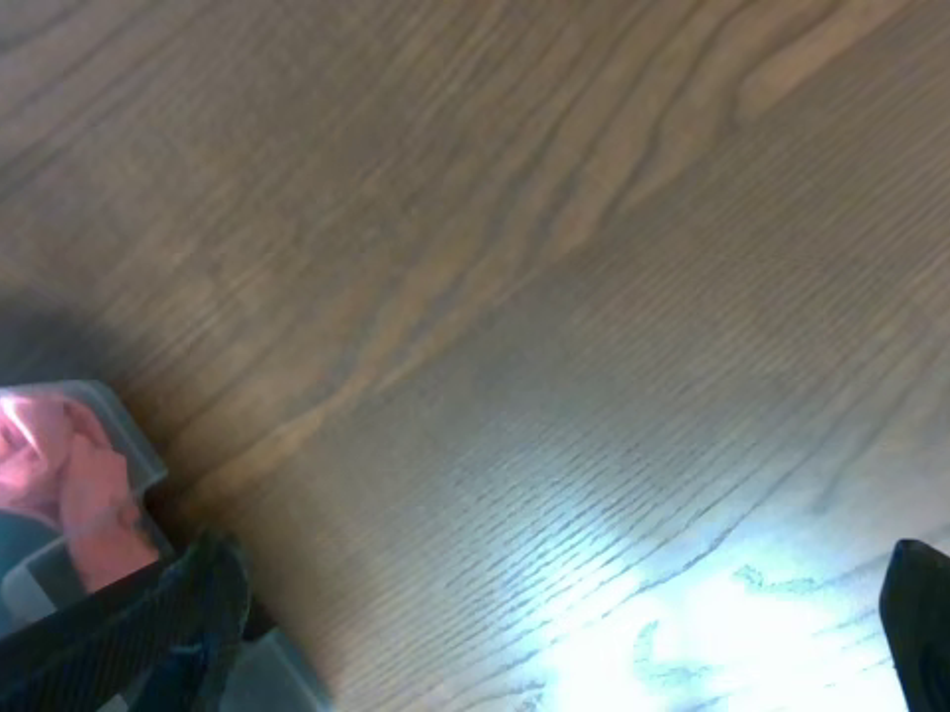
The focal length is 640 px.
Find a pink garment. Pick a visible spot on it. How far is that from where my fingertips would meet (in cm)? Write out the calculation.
Where the fingertips would meet: at (562, 589), depth ≈ 9.5 cm
Pink garment: at (30, 438), depth ≈ 28.5 cm
Forward = object depth - fingertip depth = 28.5 - 9.5 = 19.0 cm
Right of the fingertips ≈ -23.9 cm
Down from the fingertips ≈ 0.3 cm
Total distance = sqrt(forward^2 + right^2 + down^2) = sqrt(19.0^2 + (-23.9)^2 + 0.3^2) = 30.5 cm
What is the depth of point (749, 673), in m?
0.338
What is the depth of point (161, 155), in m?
0.319
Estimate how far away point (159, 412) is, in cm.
34.0
